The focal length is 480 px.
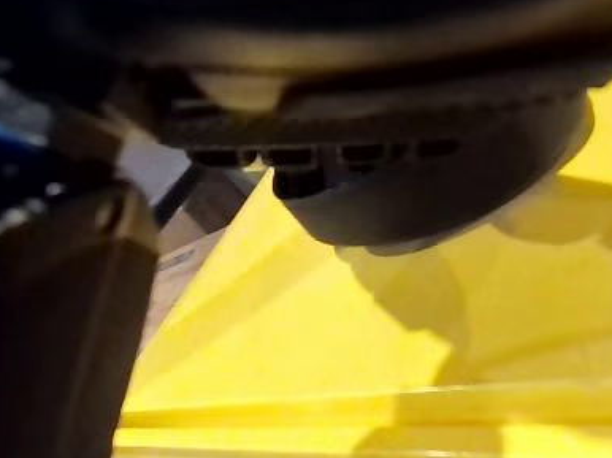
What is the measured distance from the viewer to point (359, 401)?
0.16 metres

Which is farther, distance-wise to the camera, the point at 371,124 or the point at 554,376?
the point at 554,376

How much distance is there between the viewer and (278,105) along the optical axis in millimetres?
62

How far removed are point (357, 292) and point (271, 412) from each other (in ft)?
0.20

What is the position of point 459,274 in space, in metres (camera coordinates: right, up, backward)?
(0.054, -0.016, -0.171)

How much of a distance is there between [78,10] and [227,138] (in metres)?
0.02

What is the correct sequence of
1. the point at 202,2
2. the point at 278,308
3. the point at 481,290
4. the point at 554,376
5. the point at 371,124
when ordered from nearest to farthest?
the point at 202,2 < the point at 371,124 < the point at 554,376 < the point at 481,290 < the point at 278,308

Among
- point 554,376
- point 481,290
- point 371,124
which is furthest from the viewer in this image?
point 481,290

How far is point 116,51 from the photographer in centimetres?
5.2

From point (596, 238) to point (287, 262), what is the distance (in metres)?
0.15

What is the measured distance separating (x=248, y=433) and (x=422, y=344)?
0.08m

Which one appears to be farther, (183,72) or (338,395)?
(338,395)

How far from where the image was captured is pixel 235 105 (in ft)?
0.20

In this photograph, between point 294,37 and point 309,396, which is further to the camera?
point 309,396

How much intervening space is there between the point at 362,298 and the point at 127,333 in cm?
14.4

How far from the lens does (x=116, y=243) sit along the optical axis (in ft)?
0.18

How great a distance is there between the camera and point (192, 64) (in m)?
0.05

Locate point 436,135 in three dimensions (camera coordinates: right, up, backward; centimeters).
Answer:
(1.9, 1.4, -7.3)

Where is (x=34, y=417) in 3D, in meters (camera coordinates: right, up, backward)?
(-0.029, -0.020, -0.050)

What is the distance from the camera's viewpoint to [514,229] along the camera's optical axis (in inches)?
6.67

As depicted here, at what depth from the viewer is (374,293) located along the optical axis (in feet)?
0.63

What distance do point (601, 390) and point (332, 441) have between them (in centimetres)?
7.9

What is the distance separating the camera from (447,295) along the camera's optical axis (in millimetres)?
167
